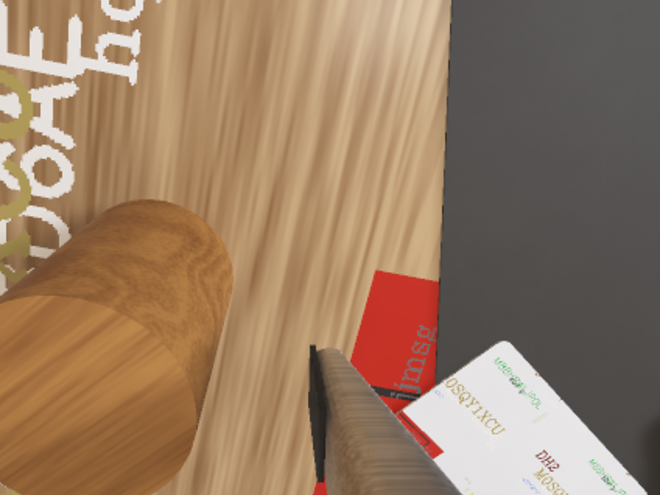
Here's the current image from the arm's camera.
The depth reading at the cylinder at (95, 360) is 8.9 centimetres.
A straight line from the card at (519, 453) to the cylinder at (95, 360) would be 15.0 centimetres long.
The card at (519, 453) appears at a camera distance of 18.3 centimetres.
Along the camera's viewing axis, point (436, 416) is 17.5 centimetres out.
